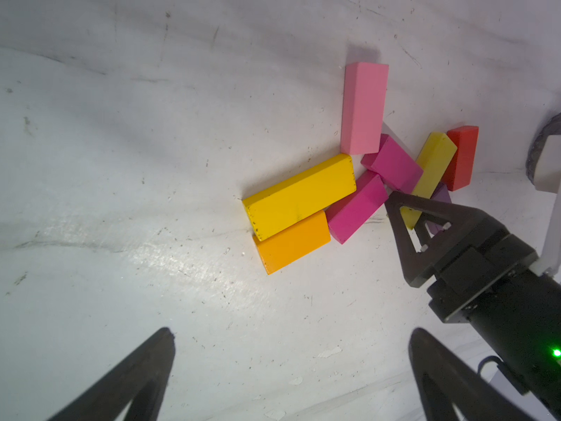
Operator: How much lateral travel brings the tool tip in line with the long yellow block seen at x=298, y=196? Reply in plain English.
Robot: 0.003 meters right, roughly.
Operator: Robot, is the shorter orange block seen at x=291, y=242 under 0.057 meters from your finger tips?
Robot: nope
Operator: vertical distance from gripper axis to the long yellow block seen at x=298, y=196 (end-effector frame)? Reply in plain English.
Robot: Jog 0.015 meters up.
